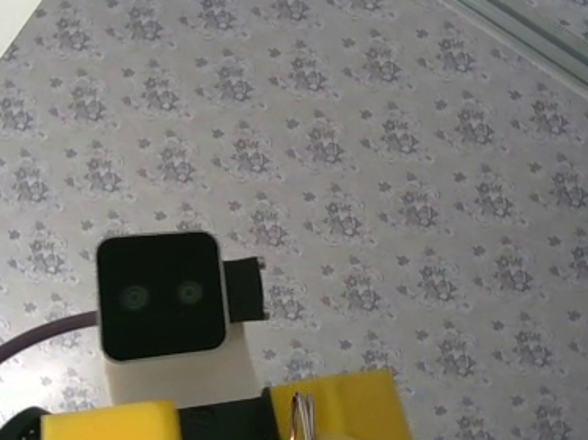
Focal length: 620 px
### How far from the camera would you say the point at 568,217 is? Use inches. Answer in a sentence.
The estimated depth of the point at 568,217 from the camera is 27.4 inches.

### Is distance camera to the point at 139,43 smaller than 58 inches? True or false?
true

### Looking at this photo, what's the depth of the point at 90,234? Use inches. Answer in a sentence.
In camera coordinates, the point at 90,234 has a depth of 28.3 inches.

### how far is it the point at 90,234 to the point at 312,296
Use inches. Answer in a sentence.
The distance of the point at 90,234 from the point at 312,296 is about 10.5 inches.

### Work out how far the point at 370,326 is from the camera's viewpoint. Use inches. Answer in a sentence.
The picture puts the point at 370,326 at a depth of 27.4 inches.

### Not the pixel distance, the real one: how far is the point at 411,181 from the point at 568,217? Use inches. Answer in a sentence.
In the real scene, the point at 411,181 and the point at 568,217 are separated by 7.3 inches, point to point.

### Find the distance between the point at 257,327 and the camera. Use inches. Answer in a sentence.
The point at 257,327 is at a depth of 27.6 inches.

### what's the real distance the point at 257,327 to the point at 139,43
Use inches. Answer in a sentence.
The estimated distance from the point at 139,43 to the point at 257,327 is 14.3 inches.

